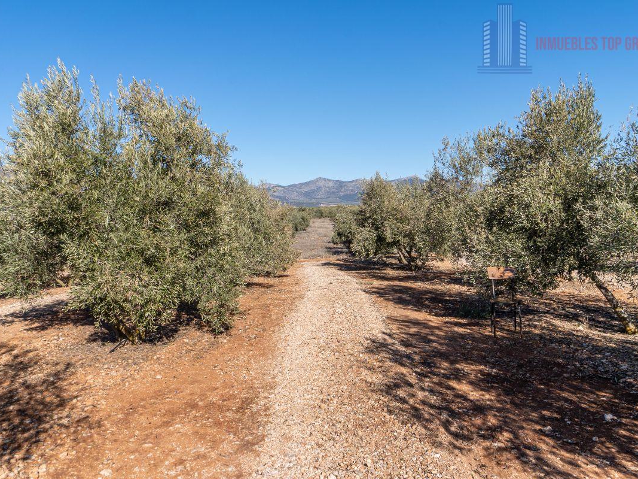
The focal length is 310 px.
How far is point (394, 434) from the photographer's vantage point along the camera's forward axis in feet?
27.2

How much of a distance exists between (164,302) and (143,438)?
4.81 m

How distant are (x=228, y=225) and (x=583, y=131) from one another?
65.8 feet

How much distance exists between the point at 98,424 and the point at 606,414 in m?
14.1

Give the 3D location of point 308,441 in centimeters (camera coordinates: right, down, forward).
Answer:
(-27, 539, 818)

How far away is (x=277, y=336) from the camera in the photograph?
16670 millimetres

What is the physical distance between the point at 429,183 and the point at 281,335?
25339mm

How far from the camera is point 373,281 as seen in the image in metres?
31.7

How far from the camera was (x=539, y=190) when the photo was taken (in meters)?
14.0

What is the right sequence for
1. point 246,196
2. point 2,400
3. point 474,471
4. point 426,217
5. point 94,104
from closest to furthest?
point 474,471 < point 2,400 < point 94,104 < point 246,196 < point 426,217

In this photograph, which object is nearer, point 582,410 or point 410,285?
point 582,410

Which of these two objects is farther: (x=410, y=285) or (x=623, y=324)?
(x=410, y=285)

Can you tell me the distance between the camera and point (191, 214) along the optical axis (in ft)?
44.9

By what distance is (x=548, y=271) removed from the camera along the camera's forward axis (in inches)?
551

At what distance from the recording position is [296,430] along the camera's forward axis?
342 inches

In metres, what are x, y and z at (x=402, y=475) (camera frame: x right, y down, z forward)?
(1.88, 5.28, 6.84)

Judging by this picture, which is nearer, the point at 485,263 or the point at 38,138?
the point at 38,138

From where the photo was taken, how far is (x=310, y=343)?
15.3m

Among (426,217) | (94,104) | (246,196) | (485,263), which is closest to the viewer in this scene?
(94,104)

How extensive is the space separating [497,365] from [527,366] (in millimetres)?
1026

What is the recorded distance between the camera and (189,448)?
7952mm

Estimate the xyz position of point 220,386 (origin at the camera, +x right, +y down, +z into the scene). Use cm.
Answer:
(-367, 547, 1146)

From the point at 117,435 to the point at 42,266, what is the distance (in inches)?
323
